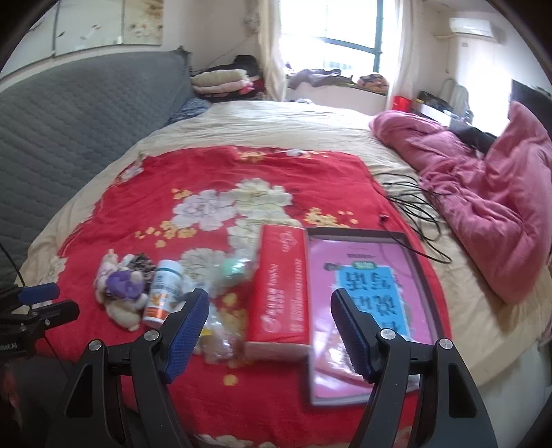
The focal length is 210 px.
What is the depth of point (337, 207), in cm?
50.0
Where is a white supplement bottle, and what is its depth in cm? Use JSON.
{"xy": [165, 291], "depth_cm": 28.3}
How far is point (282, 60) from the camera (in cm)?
185.3
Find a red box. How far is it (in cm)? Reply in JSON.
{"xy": [278, 332], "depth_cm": 20.8}
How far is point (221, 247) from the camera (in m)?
0.391
